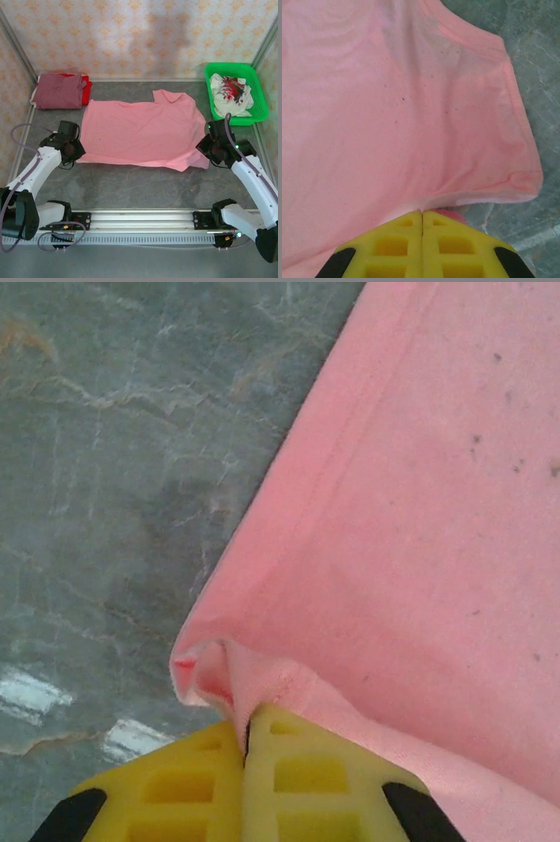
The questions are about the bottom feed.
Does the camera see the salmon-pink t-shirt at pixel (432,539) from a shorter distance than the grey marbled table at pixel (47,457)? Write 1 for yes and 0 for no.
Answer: 0
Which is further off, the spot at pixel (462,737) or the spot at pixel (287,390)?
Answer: I think the spot at pixel (462,737).
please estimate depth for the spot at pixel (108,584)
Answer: 150 millimetres, roughly.
